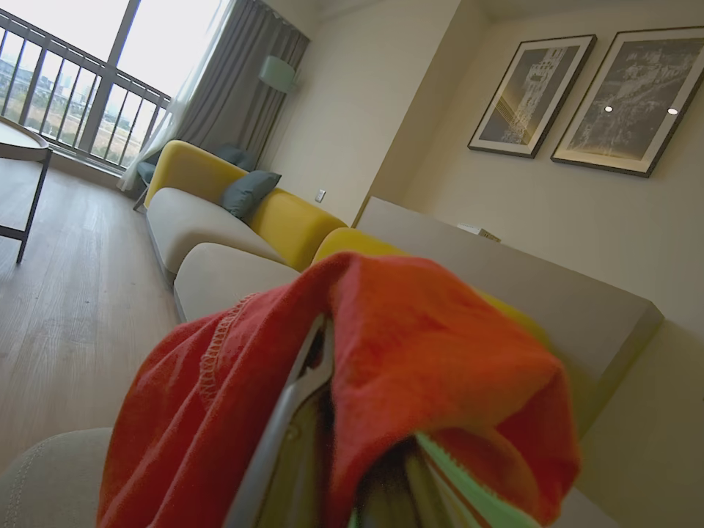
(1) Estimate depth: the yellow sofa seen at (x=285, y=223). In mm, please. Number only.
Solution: 2008
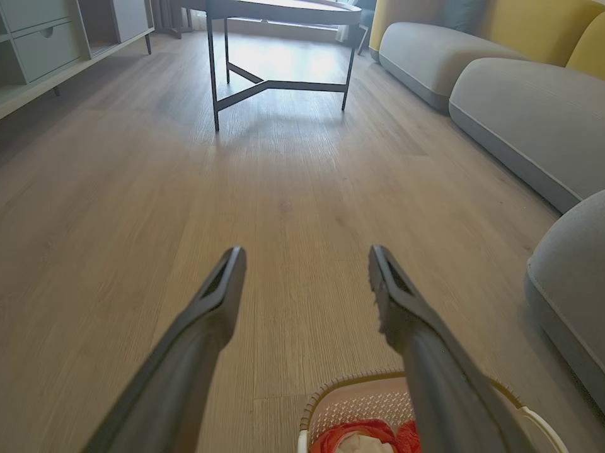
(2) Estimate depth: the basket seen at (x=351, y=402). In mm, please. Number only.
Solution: 420
